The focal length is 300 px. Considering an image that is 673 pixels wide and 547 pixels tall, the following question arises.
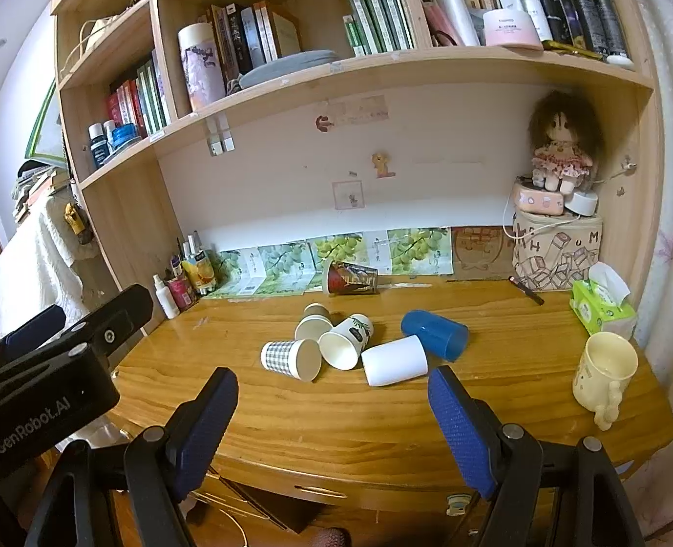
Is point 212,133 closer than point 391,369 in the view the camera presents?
No

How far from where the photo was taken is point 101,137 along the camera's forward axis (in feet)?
1.69

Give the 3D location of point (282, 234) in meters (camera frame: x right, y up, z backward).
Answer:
(-0.144, 0.105, -0.789)

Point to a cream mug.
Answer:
(604, 375)

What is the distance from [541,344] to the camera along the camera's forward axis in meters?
0.42

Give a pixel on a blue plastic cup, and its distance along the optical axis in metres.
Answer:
(435, 335), 0.429 metres

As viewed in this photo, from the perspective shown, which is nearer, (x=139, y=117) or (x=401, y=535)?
(x=139, y=117)

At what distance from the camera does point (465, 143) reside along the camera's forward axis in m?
0.57

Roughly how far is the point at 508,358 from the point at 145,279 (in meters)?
0.86

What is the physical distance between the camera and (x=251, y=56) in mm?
439

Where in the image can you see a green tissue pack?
[603,305]

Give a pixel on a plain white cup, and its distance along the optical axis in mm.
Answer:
(394, 361), 410 mm

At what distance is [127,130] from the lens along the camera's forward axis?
52.3cm

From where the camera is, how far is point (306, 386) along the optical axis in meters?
0.46

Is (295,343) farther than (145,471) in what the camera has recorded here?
Yes

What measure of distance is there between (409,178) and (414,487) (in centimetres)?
59.2

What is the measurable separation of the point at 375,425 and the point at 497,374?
0.664 ft

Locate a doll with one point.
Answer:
[561,155]

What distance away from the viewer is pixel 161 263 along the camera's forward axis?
771mm

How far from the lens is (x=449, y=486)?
0.26m

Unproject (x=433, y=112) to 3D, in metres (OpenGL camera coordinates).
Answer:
(0.207, 0.348, -0.555)

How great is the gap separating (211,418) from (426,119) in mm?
657

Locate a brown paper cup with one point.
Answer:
(314,320)
